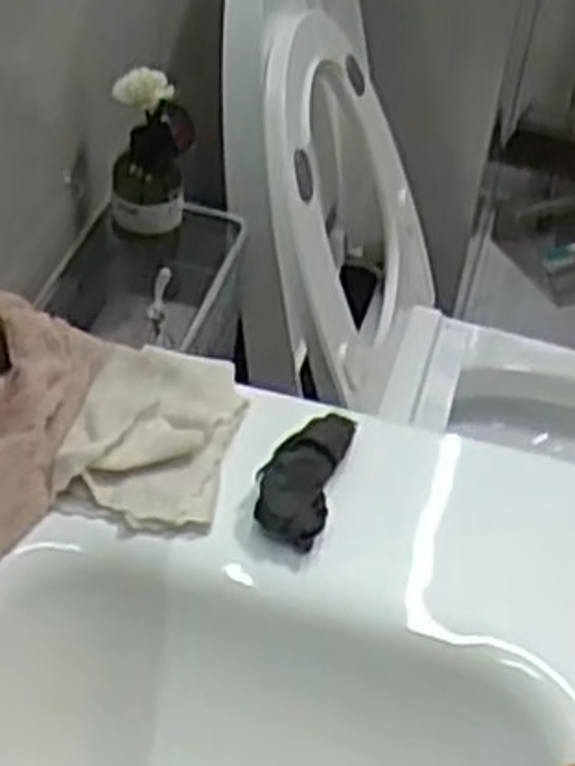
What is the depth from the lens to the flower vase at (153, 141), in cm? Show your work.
Opposite edges: (154, 68), (152, 236)
Actual size across the view ≈ 12.7 cm
Apparent size = √((154 − 152)² + (236 − 68)²) = 168 px
Focal length ≈ 1180 px
Distance from the camera = focal length × actual size / apparent size = 1180 × 12.7 / 168 = 89.2 cm
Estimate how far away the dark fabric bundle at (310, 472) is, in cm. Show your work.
Opposite edges: (334, 412), (290, 548)
Actual size across the view ≈ 7.8 cm
Apparent size = √((334 − 290)² + (548 − 412)²) = 143 px
Distance from the camera = focal length × actual size / apparent size = 1180 × 7.8 / 143 = 64.4 cm
